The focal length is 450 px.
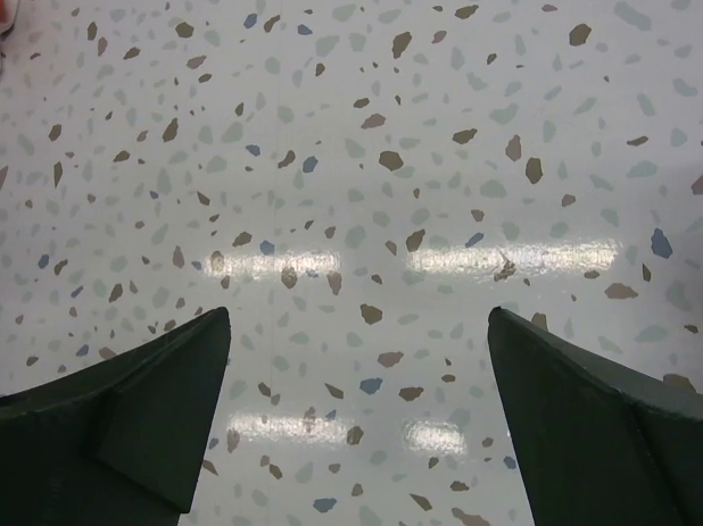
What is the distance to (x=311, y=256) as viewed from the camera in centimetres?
38.0

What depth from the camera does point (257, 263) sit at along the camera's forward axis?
0.39 m

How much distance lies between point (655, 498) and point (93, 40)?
57.7cm

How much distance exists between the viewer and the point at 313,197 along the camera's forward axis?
385mm

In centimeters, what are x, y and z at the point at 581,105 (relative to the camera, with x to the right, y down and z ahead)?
(17.6, -12.1, 33.7)

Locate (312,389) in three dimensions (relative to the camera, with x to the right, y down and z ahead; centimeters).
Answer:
(-3.2, 10.4, 36.8)

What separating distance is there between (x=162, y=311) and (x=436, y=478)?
0.28 meters

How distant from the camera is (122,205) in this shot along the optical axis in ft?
1.43

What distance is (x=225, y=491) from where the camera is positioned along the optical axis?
377 millimetres

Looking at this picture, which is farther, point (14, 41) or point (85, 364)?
point (14, 41)

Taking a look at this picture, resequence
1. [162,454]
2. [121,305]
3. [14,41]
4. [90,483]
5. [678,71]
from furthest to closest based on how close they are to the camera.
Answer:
1. [14,41]
2. [121,305]
3. [678,71]
4. [162,454]
5. [90,483]

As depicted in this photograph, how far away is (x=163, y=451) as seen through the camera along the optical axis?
3.98 inches

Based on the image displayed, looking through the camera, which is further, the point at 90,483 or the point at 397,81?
the point at 397,81

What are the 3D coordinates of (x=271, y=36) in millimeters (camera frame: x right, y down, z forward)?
(-74, -209, 414)

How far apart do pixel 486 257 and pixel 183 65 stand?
33.9 cm

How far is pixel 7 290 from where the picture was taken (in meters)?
0.46

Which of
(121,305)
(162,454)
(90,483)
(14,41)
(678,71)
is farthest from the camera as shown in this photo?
(14,41)

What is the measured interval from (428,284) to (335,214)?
98 mm

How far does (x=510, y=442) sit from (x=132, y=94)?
46.6 cm

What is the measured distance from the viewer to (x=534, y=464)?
0.11 m

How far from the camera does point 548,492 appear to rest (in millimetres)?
101

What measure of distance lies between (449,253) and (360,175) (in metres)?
0.10

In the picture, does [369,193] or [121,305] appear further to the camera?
[121,305]
